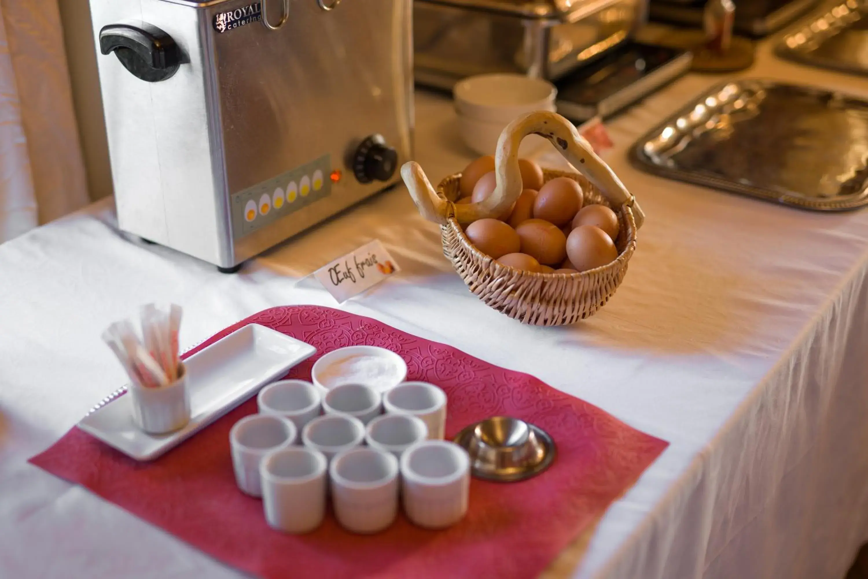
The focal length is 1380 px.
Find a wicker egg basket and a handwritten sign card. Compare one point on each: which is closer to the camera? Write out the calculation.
Wicker egg basket: pixel (515, 281), depth ≈ 124.6 cm
Handwritten sign card: pixel (357, 271), depth ≈ 138.0 cm
Comparison: 124.6 < 138.0
Answer: wicker egg basket
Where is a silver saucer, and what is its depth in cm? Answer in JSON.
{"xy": [507, 449], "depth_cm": 112.1}
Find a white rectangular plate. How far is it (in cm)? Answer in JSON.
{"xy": [207, 388], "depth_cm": 120.4}
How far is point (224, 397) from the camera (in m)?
1.189
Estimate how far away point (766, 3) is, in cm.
216.4
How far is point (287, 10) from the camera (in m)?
1.330
